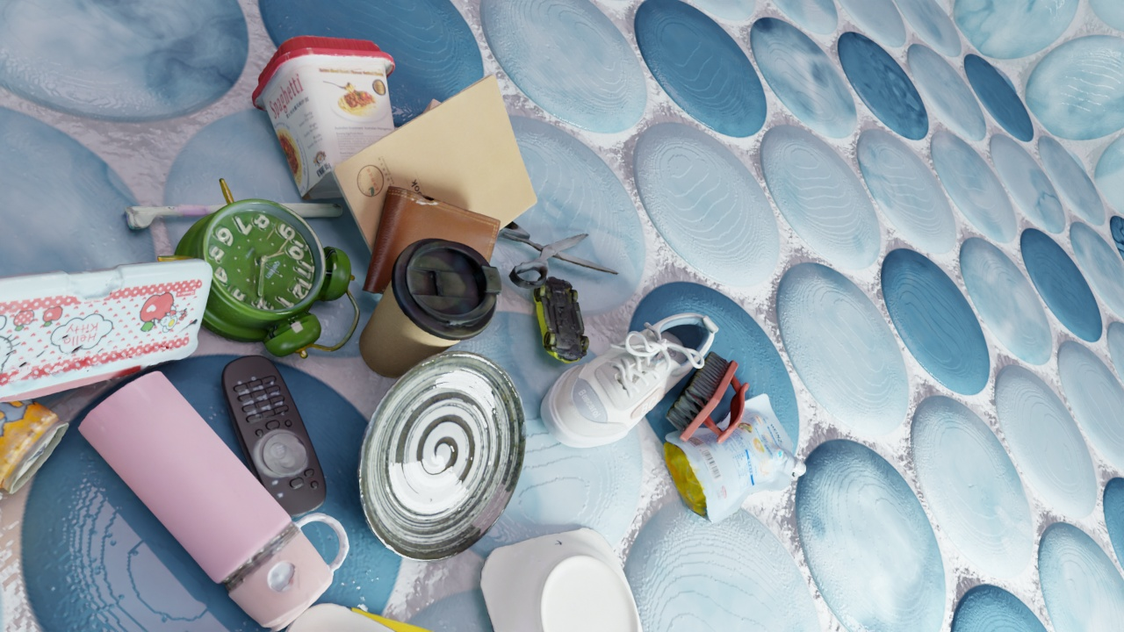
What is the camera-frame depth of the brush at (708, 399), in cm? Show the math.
Edges: (736, 361), (681, 439)
Real span across the view ≈ 10.6 cm
Span in pixels = √((736 − 681)² + (439 − 361)²) = 95 px
Focal length ≈ 810 px
Depth = focal length × real span / span in pixels = 810 × 10.6 / 95 = 90.4 cm
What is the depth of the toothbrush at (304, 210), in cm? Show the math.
Edges: (126, 218), (343, 211)
Real span across the view ≈ 19.2 cm
Span in pixels = √((343 − 126)² + (218 − 211)²) = 217 px
Depth = focal length × real span / span in pixels = 810 × 19.2 / 217 = 71.7 cm
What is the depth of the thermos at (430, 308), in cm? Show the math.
Edges: (458, 242), (394, 378)
Real span across the view ≈ 13.0 cm
Span in pixels = √((458 − 394)² + (378 − 242)²) = 150 px
Depth = focal length × real span / span in pixels = 810 × 13.0 / 150 = 70.2 cm
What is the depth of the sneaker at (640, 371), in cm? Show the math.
Edges: (548, 431), (718, 329)
Real span across the view ≈ 20.7 cm
Span in pixels = √((718 − 548)² + (431 − 329)²) = 198 px
Depth = focal length × real span / span in pixels = 810 × 20.7 / 198 = 84.7 cm
